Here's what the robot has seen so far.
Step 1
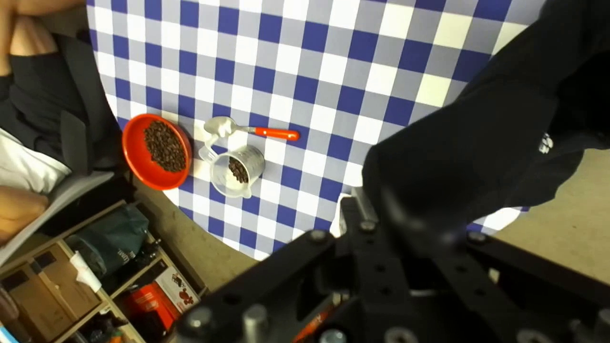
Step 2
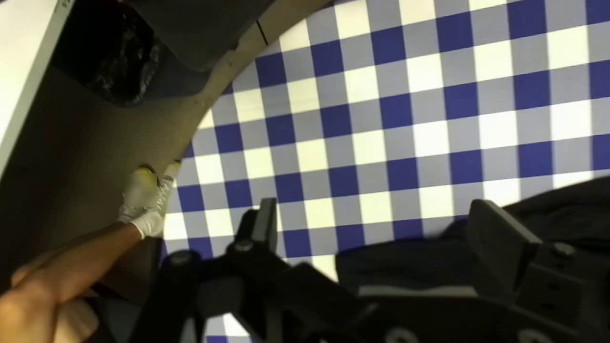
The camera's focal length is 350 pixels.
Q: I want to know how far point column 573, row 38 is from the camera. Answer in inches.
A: I'd estimate 16.0 inches.
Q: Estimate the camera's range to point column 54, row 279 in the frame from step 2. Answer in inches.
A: Around 32.8 inches.
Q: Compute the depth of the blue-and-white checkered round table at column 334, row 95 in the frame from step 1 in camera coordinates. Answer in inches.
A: Around 23.2 inches.
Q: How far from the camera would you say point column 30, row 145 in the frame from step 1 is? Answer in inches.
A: Depth: 42.0 inches.
